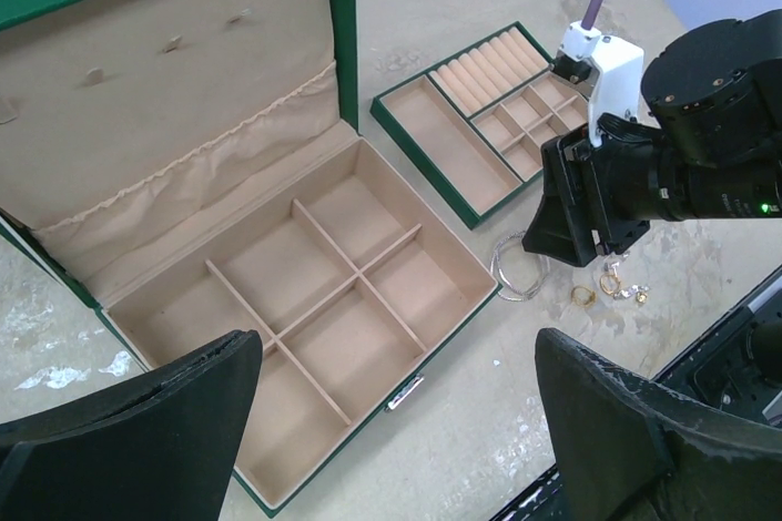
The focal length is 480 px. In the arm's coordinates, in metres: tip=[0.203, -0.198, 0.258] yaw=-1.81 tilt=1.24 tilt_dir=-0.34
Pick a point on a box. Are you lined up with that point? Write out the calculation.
Box: at (156, 154)
Going straight down, the gripper lands at: (330, 404)
Error right in the picture ≈ -0.118 m
Error up in the picture ≈ 0.130 m
Picture right, in the arm's axes = (cos(yaw), sin(yaw)) = (cos(-1.81), sin(-1.81)) = (-0.237, -0.972)
Picture up, in the arm's axes = (-sin(yaw), cos(yaw)) = (0.972, -0.237)
Move = error right · picture right + error up · picture up = -0.118 · (-0.237, -0.972) + 0.130 · (0.972, -0.237) = (0.154, 0.084) m
Goal = tip + move = (0.203, -0.198) + (0.154, 0.084) = (0.357, -0.114) m
Length of the move = √(0.154² + 0.084²) = 0.175 m
Lined up (within 0.02 m)? 0.175 ≥ 0.02, so no
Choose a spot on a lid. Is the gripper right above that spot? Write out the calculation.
Lid: at (134, 99)
Going straight down, the gripper lands at: (330, 404)
Error right in the picture ≈ -0.122 m
Error up in the picture ≈ 0.137 m
Picture right, in the arm's axes = (cos(yaw), sin(yaw)) = (cos(-1.81), sin(-1.81)) = (-0.237, -0.972)
Picture up, in the arm's axes = (-sin(yaw), cos(yaw)) = (0.972, -0.237)
Move = error right · picture right + error up · picture up = -0.122 · (-0.237, -0.972) + 0.137 · (0.972, -0.237) = (0.162, 0.086) m
Goal = tip + move = (0.203, -0.198) + (0.162, 0.086) = (0.365, -0.112) m
Length of the move = √(0.162² + 0.086²) = 0.183 m
Lined up (within 0.02 m)? 0.183 ≥ 0.02, so no
